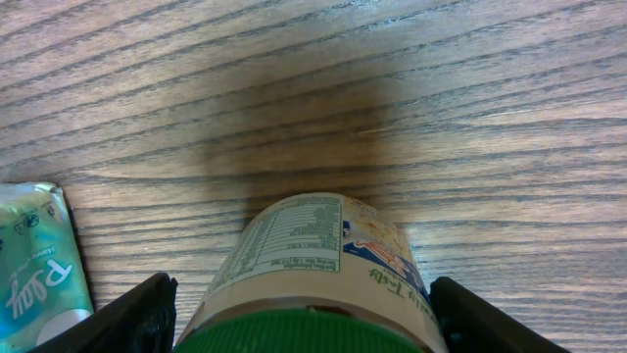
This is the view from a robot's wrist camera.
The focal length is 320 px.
In end-effector coordinates, the vertical delta from the gripper's pointing axis to the teal packet is 2cm down.
The teal packet lies to the gripper's left.
